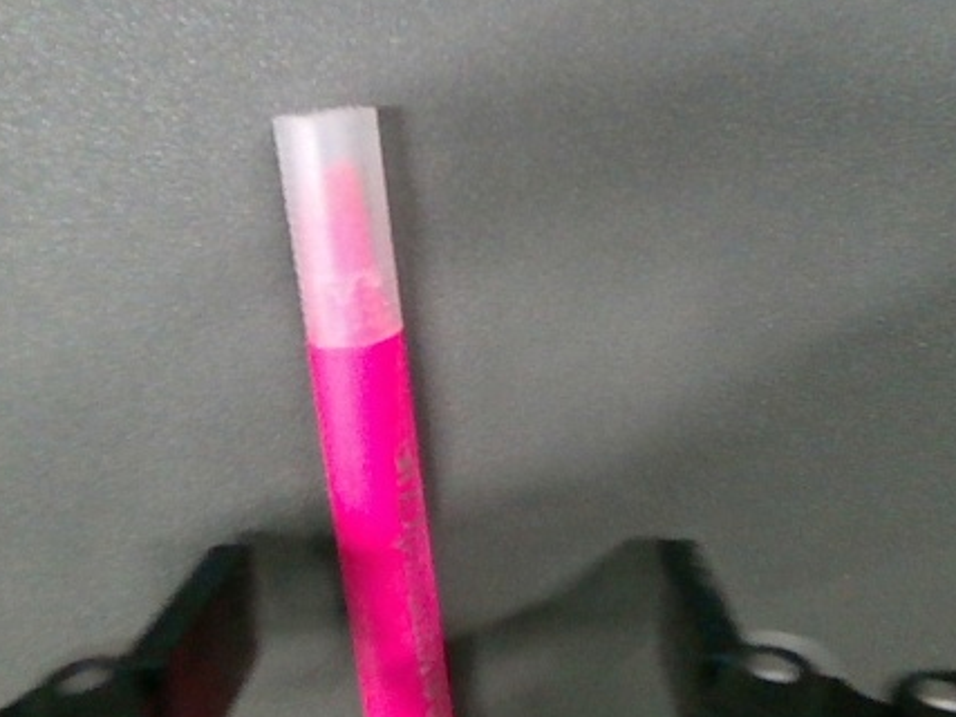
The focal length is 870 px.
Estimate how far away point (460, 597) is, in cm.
16.1
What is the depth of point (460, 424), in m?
0.153
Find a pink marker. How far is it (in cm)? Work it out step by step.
Pixel: (330, 151)
Edge pixels: (327, 470), (416, 457)
Apparent size = sqrt((416 - 327)^2 + (470 - 457)^2) = 90 px
Real size: about 1.5 cm
Distance = focal length * real size / apparent size = 870 * 1.5 / 90 = 14.5 cm
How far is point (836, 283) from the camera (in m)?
0.149
